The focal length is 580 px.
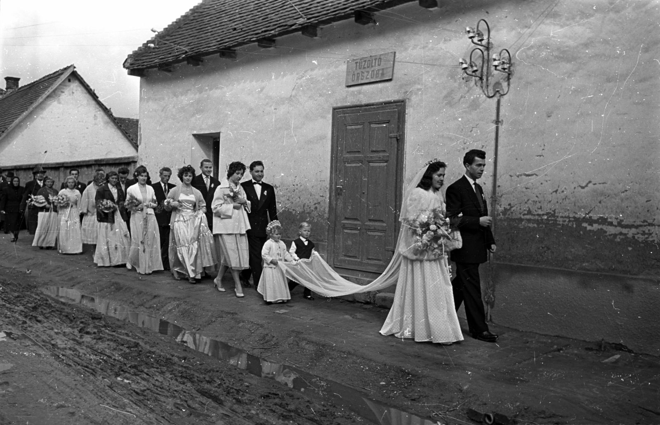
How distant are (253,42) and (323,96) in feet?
7.15

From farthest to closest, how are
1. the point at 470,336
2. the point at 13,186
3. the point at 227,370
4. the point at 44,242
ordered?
the point at 13,186
the point at 44,242
the point at 470,336
the point at 227,370

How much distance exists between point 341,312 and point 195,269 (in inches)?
136

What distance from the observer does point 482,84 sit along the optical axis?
8.05 metres

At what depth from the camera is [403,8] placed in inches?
357

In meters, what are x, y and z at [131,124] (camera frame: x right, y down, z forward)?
(-12.06, -5.33, 35.28)

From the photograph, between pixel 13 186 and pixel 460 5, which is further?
pixel 13 186

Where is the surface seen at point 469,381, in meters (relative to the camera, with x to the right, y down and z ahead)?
(1.33, 1.61, 5.54)

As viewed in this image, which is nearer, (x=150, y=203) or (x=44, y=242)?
(x=150, y=203)

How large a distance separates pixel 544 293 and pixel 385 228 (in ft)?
9.04

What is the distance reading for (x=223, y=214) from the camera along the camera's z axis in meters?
9.40

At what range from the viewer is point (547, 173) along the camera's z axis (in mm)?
7387

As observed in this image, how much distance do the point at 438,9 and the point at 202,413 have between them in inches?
264

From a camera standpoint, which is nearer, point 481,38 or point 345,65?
point 481,38

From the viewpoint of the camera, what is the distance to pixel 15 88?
117 ft

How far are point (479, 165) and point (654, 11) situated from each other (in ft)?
8.42

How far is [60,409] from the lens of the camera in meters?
4.39

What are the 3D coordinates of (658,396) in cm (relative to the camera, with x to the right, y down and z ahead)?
(298, 167, 526)

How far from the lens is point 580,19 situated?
281 inches

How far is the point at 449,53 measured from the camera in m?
8.49

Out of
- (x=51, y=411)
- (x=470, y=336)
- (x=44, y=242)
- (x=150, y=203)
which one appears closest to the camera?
(x=51, y=411)

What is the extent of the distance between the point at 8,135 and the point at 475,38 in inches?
969

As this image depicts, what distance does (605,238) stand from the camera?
685 cm
